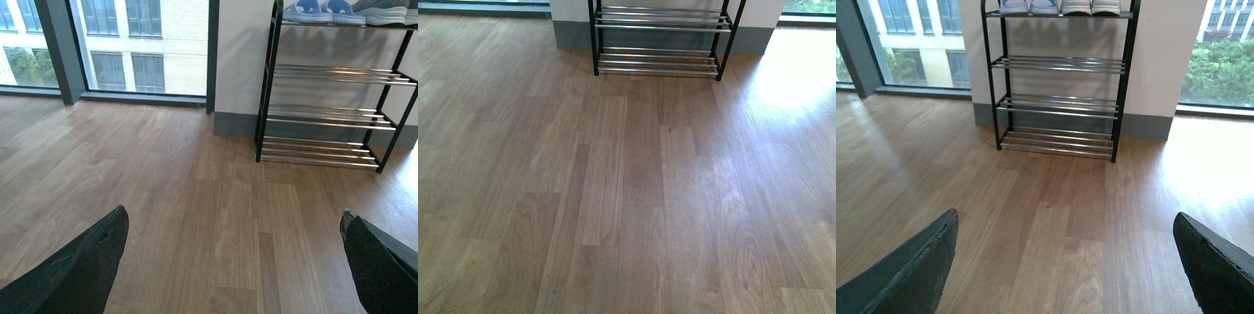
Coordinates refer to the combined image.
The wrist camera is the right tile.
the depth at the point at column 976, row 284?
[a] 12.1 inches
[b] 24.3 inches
b
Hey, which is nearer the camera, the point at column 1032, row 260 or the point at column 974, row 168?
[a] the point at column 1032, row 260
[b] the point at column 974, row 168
a
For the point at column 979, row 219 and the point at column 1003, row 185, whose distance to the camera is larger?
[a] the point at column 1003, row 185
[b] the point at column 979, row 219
a
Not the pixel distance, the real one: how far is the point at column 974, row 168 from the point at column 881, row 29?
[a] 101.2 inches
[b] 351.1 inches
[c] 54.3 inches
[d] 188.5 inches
c
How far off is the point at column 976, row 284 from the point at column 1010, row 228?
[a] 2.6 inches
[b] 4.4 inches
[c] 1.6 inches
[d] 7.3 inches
d
